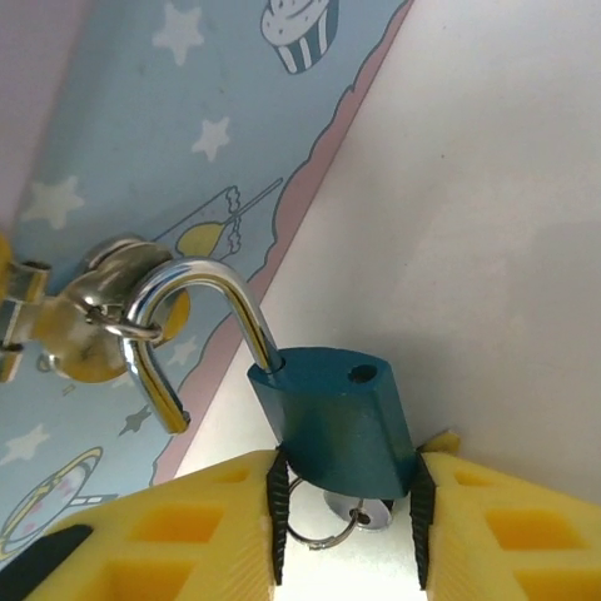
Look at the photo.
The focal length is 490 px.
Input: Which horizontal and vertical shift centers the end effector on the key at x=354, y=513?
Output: 0.0 centimetres to the right; 0.8 centimetres down
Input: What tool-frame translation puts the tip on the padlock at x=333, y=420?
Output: 0.3 centimetres to the left; 1.9 centimetres up; 0.6 centimetres back
